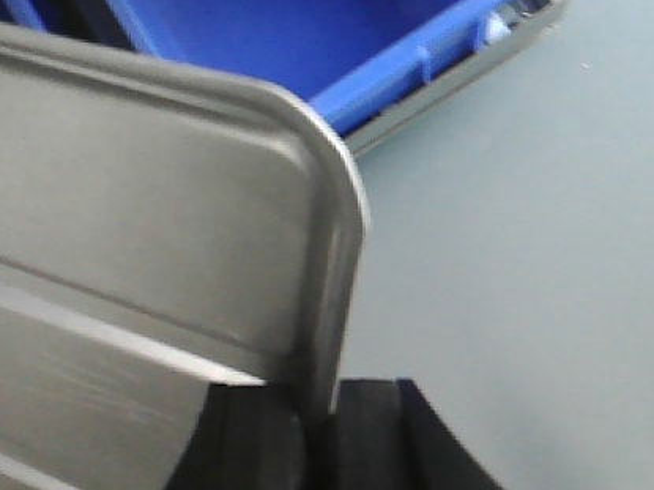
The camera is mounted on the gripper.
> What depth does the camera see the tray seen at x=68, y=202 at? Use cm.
About 13.7 centimeters.
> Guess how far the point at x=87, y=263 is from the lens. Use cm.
About 13.8 centimeters.
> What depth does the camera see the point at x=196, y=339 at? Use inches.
About 5.2 inches.
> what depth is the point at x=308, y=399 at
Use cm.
About 10.7 centimeters.
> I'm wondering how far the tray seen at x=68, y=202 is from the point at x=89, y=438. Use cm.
About 4.5 centimeters.
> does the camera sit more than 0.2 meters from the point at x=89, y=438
Nope.
